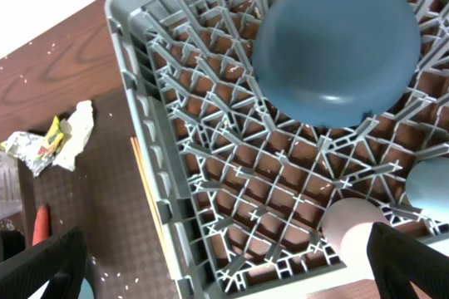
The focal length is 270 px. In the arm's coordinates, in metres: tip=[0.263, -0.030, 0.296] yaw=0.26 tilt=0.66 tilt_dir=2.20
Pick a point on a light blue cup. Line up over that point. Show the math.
Light blue cup: at (337, 46)
Going straight down, the gripper lands at: (288, 209)
Offset right in the image ~ 0.066 m
Offset up in the image ~ 0.183 m
Image right, in the arm's axes = (cos(yaw), sin(yaw)) = (cos(0.26), sin(0.26)) = (0.966, 0.257)
Image up, in the arm's axes = (-sin(yaw), cos(yaw)) = (-0.257, 0.966)
Move = offset right * image right + offset up * image up = 0.066 * (0.966, 0.257) + 0.183 * (-0.257, 0.966) = (0.017, 0.194) m
Target = tip + move = (0.263, -0.030) + (0.017, 0.194) = (0.280, 0.164) m
Length of the move = sqrt(0.017**2 + 0.194**2) = 0.195 m
Lined up before the move (within 0.02 m)? 0.195 >= 0.02, so no
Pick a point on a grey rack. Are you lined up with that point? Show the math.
Grey rack: at (170, 33)
Going straight down, the gripper lands at: (288, 209)
Offset right in the image ~ -0.185 m
Offset up in the image ~ 0.291 m
Image right, in the arm's axes = (cos(yaw), sin(yaw)) = (cos(0.26), sin(0.26)) = (0.966, 0.257)
Image up, in the arm's axes = (-sin(yaw), cos(yaw)) = (-0.257, 0.966)
Move = offset right * image right + offset up * image up = -0.185 * (0.966, 0.257) + 0.291 * (-0.257, 0.966) = (-0.253, 0.234) m
Target = tip + move = (0.263, -0.030) + (-0.253, 0.234) = (0.010, 0.204) m
Length of the move = sqrt((-0.253)**2 + 0.234**2) = 0.345 m
Lined up (within 0.02 m)? 0.345 >= 0.02, so no
